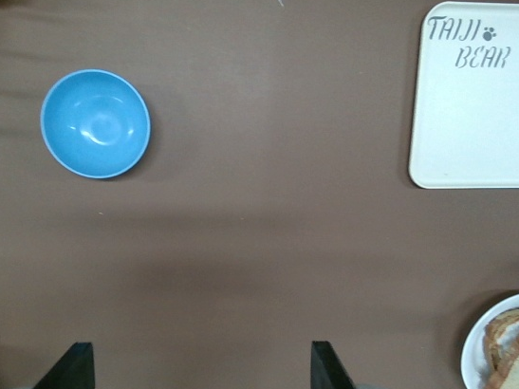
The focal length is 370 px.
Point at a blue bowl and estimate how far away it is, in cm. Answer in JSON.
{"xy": [94, 115], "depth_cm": 49.8}
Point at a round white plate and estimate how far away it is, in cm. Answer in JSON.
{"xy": [473, 364], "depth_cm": 62.5}
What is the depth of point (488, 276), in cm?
61.1
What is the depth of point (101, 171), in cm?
49.1
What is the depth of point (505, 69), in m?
0.543
